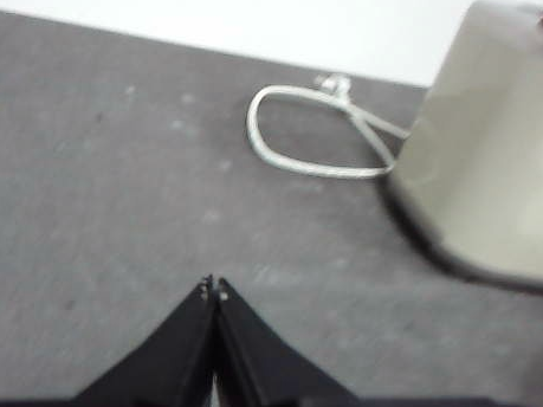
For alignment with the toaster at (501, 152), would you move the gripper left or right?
Right.
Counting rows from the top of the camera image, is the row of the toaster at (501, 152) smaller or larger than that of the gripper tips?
Smaller.
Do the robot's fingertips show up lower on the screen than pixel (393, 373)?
No.
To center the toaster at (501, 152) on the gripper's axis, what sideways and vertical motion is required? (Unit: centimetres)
Right by 19.4 centimetres, then down by 3.3 centimetres.
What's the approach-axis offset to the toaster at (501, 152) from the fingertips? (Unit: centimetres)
Approximately 23.5 centimetres.
